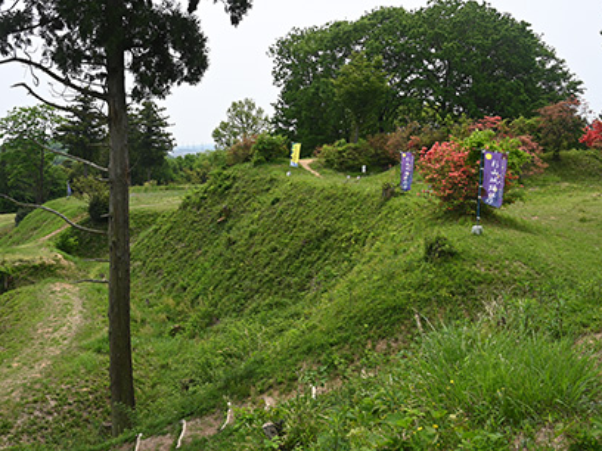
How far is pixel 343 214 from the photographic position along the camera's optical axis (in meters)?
11.3

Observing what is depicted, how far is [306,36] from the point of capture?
2939 centimetres

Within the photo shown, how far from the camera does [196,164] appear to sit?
61263mm

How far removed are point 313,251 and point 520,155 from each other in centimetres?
502

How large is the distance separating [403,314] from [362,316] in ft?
2.09

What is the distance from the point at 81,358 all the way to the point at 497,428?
8.72 m

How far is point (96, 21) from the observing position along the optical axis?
5.23 metres

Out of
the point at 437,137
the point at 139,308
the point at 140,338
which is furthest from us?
the point at 437,137

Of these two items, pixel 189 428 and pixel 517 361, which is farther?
pixel 189 428

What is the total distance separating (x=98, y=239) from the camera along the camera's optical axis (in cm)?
2173

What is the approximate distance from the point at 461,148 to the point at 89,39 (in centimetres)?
720

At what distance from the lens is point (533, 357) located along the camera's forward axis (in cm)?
312

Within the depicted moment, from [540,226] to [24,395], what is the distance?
11.2 m

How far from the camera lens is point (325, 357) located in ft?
19.9

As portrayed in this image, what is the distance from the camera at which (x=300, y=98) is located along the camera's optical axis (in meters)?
27.6

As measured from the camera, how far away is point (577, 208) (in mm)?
12800

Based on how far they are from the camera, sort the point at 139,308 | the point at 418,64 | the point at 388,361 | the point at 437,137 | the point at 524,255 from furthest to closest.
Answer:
the point at 418,64, the point at 437,137, the point at 139,308, the point at 524,255, the point at 388,361

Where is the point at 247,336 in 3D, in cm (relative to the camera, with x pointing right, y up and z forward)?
(-114, -229, 846)

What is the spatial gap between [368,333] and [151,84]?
16.9ft

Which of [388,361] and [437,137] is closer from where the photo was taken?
[388,361]

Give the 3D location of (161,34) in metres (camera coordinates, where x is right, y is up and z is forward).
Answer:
(-2.17, 2.97, 6.07)

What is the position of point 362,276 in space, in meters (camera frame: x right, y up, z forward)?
(1.13, -0.96, 8.00)

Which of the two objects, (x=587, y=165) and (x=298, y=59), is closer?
(x=587, y=165)
